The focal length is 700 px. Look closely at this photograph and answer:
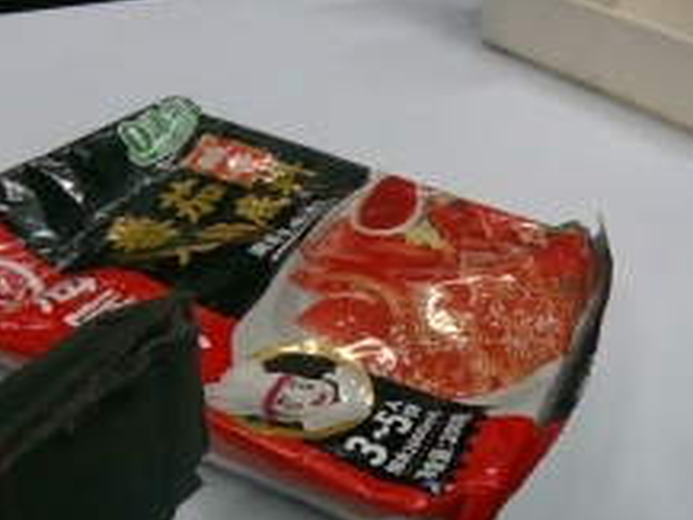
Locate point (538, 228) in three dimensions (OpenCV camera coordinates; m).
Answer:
(0.066, -0.011, 0.234)

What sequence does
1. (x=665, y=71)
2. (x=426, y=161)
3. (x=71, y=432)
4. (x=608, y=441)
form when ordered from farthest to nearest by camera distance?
(x=665, y=71) → (x=426, y=161) → (x=608, y=441) → (x=71, y=432)

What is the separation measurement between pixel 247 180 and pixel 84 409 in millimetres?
217

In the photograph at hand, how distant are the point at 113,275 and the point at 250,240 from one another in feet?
0.15

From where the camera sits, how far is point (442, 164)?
337 mm

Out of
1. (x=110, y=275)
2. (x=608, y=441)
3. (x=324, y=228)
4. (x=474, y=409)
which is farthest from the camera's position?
(x=324, y=228)

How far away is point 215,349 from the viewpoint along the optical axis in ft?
0.64

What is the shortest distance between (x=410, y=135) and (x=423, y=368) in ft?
0.67

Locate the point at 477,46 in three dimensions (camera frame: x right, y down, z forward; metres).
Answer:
(0.091, -0.147, 0.476)

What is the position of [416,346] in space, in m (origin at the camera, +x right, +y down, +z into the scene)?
(0.019, 0.023, 0.186)

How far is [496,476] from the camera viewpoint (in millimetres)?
145

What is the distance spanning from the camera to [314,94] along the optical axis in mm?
397

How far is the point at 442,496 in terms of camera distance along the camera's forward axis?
0.469 feet

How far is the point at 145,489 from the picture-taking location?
76mm

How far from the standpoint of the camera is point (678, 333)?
239 mm

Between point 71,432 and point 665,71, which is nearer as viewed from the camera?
point 71,432

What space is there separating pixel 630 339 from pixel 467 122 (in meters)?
0.18

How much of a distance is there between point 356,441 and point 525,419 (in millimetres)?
40

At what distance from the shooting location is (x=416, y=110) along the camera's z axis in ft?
1.27

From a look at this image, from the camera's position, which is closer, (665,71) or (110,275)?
(110,275)

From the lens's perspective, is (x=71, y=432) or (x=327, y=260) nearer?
(x=71, y=432)

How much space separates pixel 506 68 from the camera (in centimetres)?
44.6

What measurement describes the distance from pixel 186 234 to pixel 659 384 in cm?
17.0
